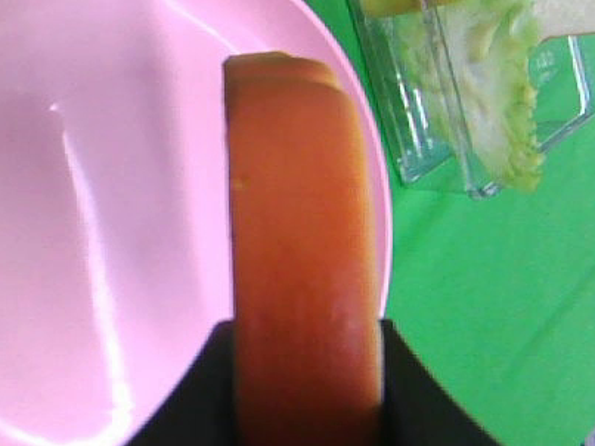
> Of the two, the point at [56, 77] and the point at [408, 179], which is closest to the camera?
the point at [56, 77]
> From where the camera sits, does the point at [195, 433] lie nearer than the point at [77, 278]?
yes
> From the camera's viewpoint, is the point at [393, 344] closer in than the point at [92, 436]?
yes
> What's the range from the camera to the point at [73, 268]?
0.241 meters
> Compute the norm of the vector from the point at [195, 433] to the point at [56, 77].
0.179 meters
